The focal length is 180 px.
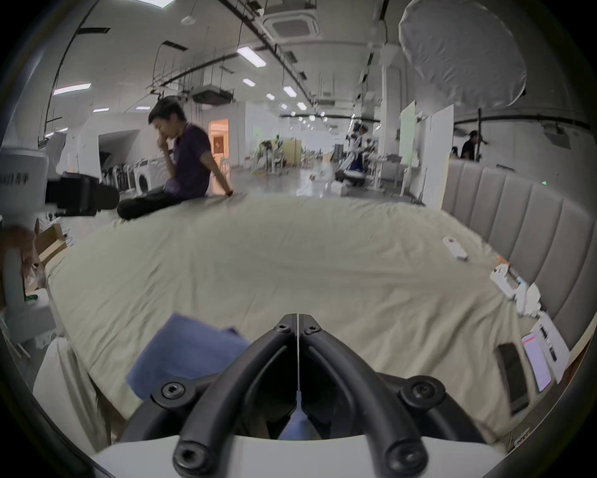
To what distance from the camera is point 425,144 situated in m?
2.814

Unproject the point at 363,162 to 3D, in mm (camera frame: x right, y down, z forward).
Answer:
(1478, -1725, 3693)

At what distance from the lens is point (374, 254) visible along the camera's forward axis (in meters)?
0.400

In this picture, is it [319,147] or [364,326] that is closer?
[364,326]

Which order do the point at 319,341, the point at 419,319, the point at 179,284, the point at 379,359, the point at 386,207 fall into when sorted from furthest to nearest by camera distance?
the point at 386,207 → the point at 179,284 → the point at 419,319 → the point at 379,359 → the point at 319,341

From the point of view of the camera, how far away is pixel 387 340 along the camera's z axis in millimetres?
213

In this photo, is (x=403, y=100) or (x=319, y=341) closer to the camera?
(x=319, y=341)

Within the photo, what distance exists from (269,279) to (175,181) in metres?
1.043

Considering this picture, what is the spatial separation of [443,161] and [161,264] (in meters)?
3.434

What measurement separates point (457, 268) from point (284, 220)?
51.9 cm

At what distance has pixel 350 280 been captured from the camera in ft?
1.072

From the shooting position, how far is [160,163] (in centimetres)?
201.2

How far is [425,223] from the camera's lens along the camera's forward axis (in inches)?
22.63

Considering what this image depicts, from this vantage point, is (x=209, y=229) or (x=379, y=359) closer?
(x=379, y=359)

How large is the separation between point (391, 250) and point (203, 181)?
43.09 inches

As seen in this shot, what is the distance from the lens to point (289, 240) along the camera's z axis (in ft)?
1.478

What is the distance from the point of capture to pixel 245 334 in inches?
8.88

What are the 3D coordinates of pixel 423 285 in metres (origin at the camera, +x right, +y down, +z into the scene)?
(0.253, 0.095, 0.302)

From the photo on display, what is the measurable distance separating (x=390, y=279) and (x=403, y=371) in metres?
0.187

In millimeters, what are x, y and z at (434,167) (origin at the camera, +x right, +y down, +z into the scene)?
(2418, -1272, 2458)

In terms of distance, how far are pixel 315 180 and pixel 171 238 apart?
11.104 feet

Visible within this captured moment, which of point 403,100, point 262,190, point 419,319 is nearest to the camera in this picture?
point 419,319

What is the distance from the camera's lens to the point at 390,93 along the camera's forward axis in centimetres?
356.5
